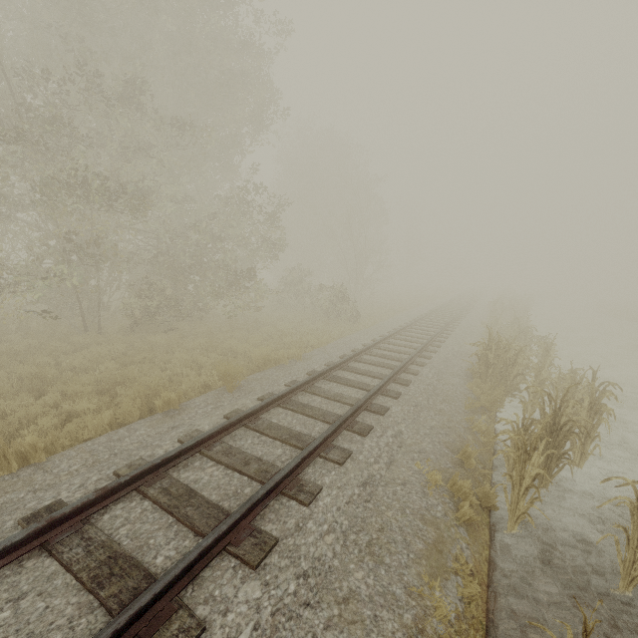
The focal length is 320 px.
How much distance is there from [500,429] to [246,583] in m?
7.31

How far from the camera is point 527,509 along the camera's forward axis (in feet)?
15.7

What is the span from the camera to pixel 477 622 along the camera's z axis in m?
3.43

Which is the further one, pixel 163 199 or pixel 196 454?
pixel 163 199

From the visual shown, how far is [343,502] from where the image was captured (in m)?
4.18

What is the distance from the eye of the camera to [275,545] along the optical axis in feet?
11.3

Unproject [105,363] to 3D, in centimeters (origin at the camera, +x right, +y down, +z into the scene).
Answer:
(-590, 122, 880)

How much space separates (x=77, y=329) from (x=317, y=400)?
10370mm

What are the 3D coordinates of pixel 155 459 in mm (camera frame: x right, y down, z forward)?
(-2245, 1917, 4367)

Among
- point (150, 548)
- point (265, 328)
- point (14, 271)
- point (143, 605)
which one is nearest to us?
point (143, 605)

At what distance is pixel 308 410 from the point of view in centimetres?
648

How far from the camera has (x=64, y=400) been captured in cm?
720

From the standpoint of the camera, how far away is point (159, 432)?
5695 mm

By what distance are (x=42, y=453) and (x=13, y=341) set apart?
9.09 m

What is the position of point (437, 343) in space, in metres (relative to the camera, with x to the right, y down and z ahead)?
(4.92, 1.02, 13.27)

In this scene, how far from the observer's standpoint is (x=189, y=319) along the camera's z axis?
15.5 metres

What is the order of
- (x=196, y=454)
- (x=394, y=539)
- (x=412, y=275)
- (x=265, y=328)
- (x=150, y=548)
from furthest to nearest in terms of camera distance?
(x=412, y=275), (x=265, y=328), (x=196, y=454), (x=394, y=539), (x=150, y=548)

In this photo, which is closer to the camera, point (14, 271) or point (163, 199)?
point (14, 271)

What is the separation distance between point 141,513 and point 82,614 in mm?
1071

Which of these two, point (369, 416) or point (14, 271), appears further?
point (14, 271)

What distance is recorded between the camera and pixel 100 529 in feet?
11.2

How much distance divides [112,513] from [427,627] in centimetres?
356
